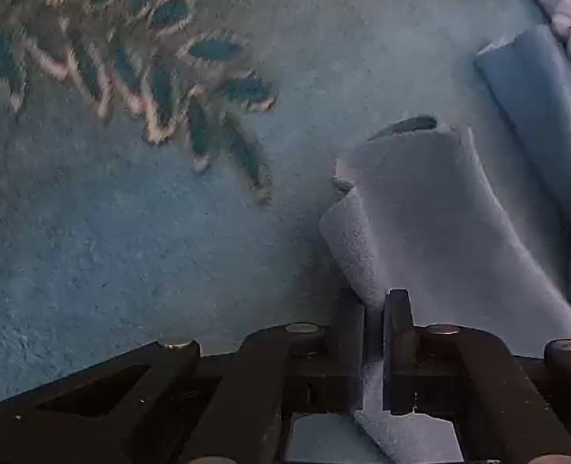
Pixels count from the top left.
What's the range from the camera to pixel <463, 53>? Use a full sentence.
=> Along the camera's viewing axis, pixel <463, 53> is 28.6 centimetres out.
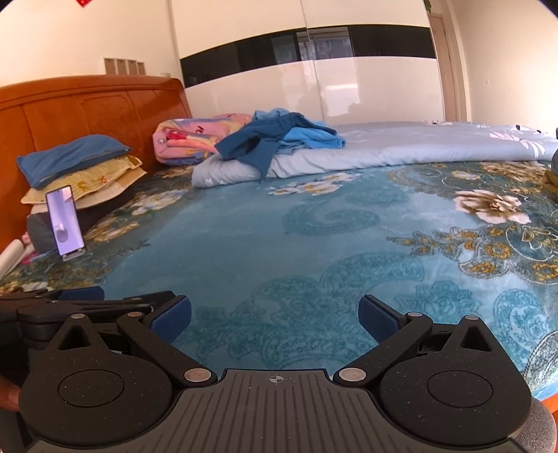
What's the range from the camera to pixel <170, 359>? Use a full sentence.
=> Along the camera's viewing axis, pixel <170, 359> is 6.1 centimetres out.
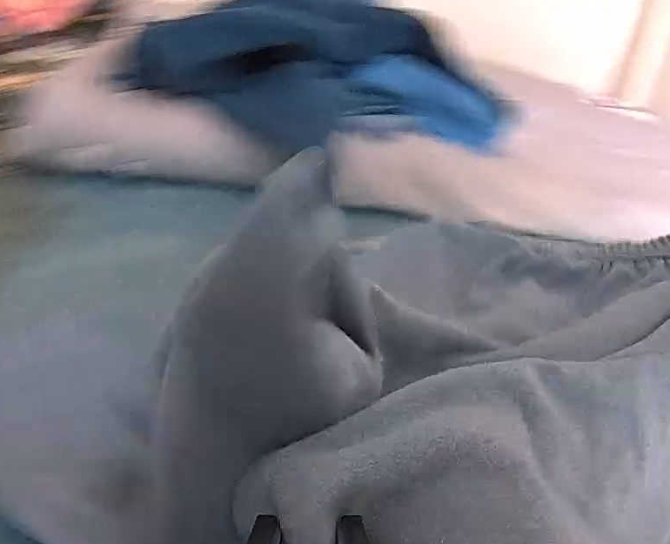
What's the range from the camera to pixel <225, 118>? Use a full sentence.
=> Along the camera's viewing axis, pixel <225, 118> is 48.8 centimetres out.
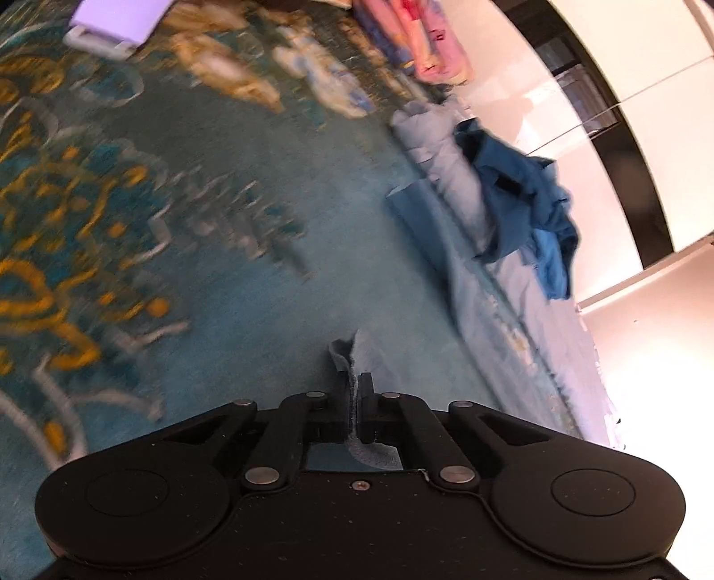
What's the range from the camera to pixel <187, 356>? Use a full sentence.
=> Along the camera's viewing axis, pixel <187, 356> is 12.2 centimetres out.
